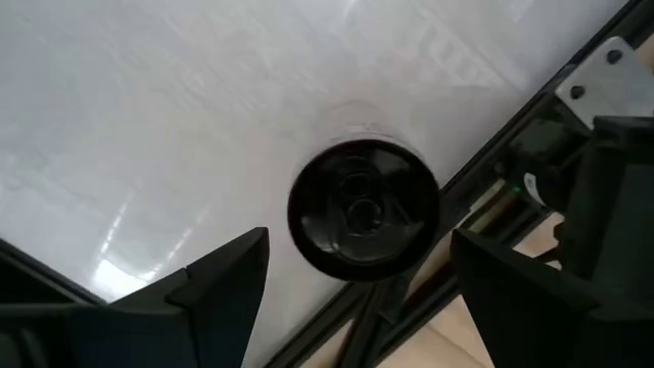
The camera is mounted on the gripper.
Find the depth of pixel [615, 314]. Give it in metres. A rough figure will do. Estimated at 0.06 m.
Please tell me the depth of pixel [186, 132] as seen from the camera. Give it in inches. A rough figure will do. The camera is 9 in from pixel [186, 132].
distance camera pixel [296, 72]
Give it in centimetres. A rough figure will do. It's about 22 cm away.
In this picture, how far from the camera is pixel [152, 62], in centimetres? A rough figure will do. 22 cm or so.
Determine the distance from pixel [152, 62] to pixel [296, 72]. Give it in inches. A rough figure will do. It comes to 4 in.
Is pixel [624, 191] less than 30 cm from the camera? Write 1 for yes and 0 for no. 1
